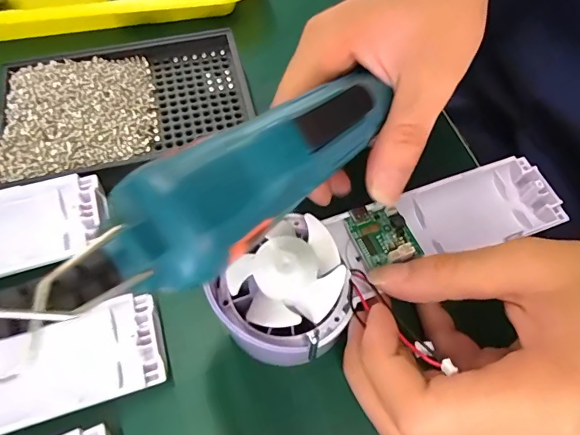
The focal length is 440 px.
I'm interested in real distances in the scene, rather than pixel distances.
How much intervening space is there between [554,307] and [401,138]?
87mm

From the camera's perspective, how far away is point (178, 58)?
277 millimetres

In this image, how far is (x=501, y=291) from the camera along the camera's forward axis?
0.165 meters

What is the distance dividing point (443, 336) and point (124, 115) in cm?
20.6

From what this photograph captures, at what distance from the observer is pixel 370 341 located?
16.2 centimetres

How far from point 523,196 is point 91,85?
0.249m

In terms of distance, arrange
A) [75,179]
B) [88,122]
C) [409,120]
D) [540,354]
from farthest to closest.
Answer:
[88,122] > [75,179] > [409,120] > [540,354]

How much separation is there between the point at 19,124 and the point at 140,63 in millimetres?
76

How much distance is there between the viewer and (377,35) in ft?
0.608

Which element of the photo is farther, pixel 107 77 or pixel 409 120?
pixel 107 77

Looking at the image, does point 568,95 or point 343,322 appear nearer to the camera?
point 343,322

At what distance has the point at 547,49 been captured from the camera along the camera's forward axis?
249 mm

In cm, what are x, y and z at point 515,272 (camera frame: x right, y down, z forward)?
(8.5, 2.1, 16.1)

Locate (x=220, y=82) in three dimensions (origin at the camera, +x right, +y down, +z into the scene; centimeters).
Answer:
(-4.3, -8.3, 26.9)

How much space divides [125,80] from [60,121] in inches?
1.75

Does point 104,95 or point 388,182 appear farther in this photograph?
point 104,95

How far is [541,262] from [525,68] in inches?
6.30

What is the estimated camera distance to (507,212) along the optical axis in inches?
8.85

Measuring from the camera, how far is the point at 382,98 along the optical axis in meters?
0.196

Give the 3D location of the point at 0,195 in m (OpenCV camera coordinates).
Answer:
(-0.136, -0.011, 0.215)

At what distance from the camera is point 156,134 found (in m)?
0.252

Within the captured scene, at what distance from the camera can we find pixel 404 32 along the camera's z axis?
0.183m

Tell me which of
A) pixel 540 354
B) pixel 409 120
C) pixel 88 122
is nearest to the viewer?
pixel 540 354
